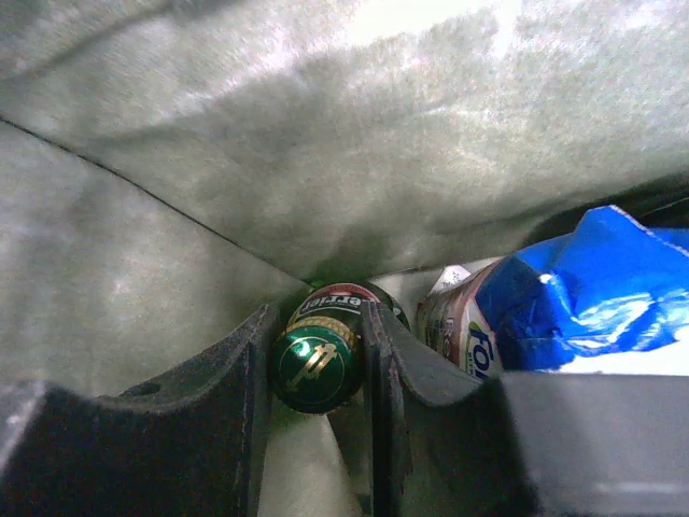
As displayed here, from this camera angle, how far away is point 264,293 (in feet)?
0.625

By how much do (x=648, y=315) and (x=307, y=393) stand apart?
0.083 metres

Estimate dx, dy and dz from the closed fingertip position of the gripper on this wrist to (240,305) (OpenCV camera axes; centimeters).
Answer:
(-3.3, 0.0, 1.7)

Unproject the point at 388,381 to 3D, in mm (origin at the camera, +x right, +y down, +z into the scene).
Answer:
(8, 22, 79)

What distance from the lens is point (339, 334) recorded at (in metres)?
0.121

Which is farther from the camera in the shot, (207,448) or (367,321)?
(367,321)

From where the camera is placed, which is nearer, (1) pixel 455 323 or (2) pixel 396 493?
(2) pixel 396 493

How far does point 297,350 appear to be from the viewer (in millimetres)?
119

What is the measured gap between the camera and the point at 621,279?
0.288ft

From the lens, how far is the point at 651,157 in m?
0.135

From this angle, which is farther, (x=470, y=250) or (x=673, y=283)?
(x=470, y=250)

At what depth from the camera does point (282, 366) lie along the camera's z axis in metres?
0.119

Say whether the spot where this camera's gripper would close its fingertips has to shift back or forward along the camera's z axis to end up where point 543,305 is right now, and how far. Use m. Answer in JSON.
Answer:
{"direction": "back", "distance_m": 0.058}

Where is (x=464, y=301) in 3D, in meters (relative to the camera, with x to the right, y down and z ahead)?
(0.041, 0.013, 0.145)

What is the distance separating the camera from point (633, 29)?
87 millimetres

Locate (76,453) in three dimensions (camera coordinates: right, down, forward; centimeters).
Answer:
(-2.5, 1.8, 3.9)

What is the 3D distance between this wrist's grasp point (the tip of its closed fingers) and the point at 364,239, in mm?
59

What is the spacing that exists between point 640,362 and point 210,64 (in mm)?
102

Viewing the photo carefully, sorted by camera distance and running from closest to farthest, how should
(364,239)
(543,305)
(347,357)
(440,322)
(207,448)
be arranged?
(207,448) → (543,305) → (347,357) → (440,322) → (364,239)

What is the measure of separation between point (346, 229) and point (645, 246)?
110 millimetres

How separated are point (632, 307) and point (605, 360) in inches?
0.49

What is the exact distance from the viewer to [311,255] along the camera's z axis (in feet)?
0.671

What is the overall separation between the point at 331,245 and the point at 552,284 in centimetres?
11.9

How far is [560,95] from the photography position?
0.105 m

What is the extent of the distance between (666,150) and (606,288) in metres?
0.075

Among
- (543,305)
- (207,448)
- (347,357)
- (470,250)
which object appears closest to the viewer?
(207,448)

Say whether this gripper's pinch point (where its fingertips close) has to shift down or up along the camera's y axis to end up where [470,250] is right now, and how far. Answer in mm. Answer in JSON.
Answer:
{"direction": "up", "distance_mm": 24}
